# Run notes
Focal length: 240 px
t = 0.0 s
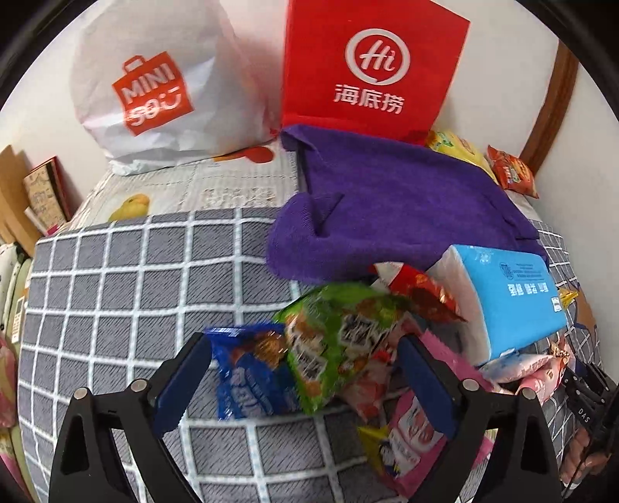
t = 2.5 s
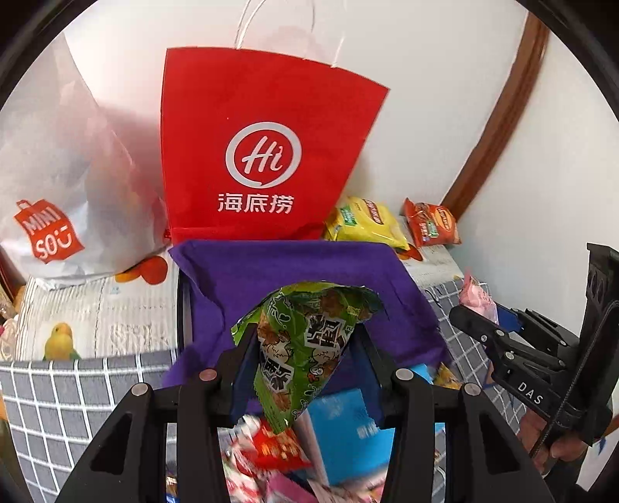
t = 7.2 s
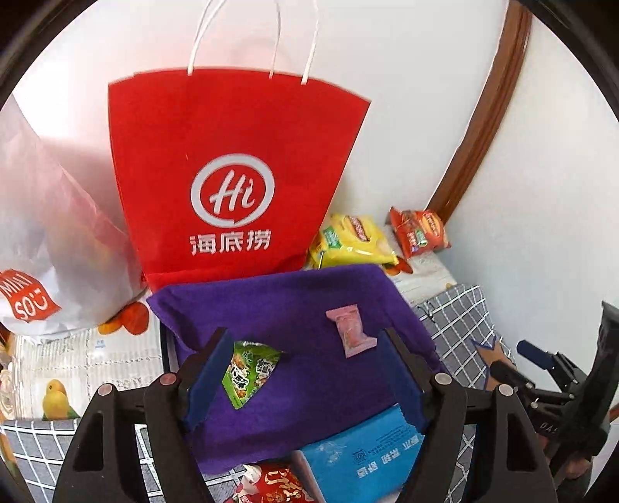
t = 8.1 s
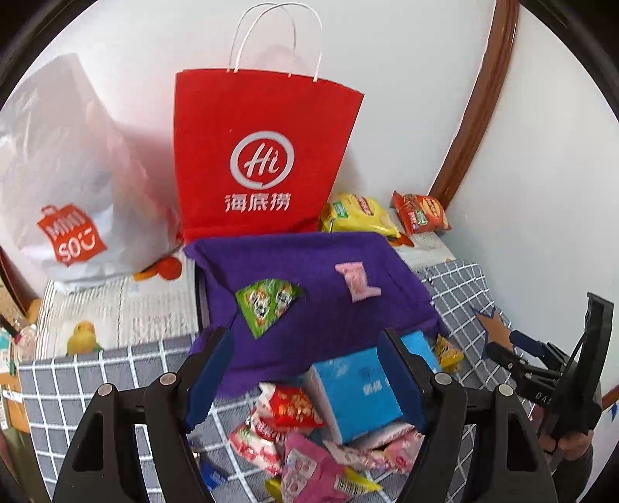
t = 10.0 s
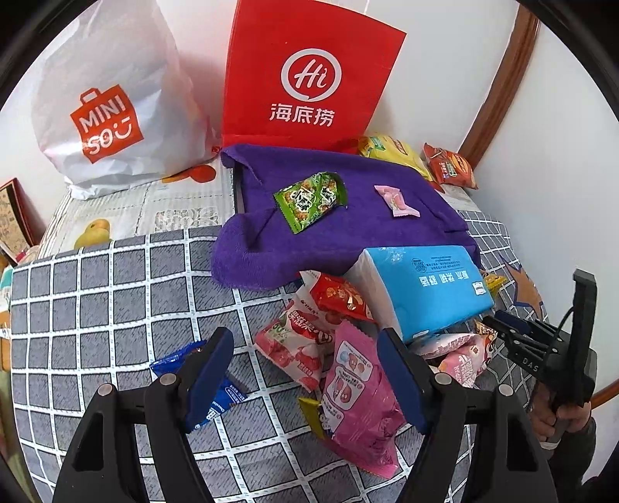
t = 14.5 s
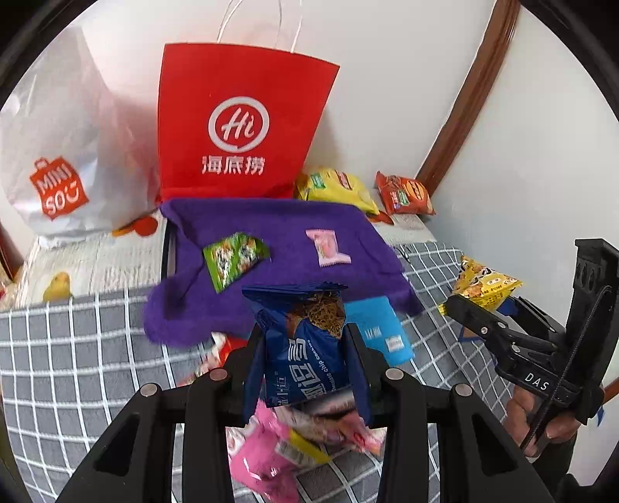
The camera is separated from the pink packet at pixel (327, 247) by 14.0 inches.
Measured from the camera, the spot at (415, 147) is 22.4 inches away.
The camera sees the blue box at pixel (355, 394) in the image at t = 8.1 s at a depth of 8.1 inches.
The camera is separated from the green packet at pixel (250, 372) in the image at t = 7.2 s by 8.8 inches.
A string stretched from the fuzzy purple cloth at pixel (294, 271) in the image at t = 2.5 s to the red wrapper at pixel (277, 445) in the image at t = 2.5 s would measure 9.2 inches.
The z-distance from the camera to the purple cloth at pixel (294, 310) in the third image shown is 12.8 inches.
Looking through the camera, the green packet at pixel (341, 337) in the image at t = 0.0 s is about 4.2 inches away.
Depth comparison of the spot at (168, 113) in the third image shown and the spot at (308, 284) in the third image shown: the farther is the spot at (308, 284) in the third image shown.
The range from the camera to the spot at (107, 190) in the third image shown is 8.9 inches.
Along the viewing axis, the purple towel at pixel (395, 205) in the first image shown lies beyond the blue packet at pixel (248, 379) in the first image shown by 4.9 inches.
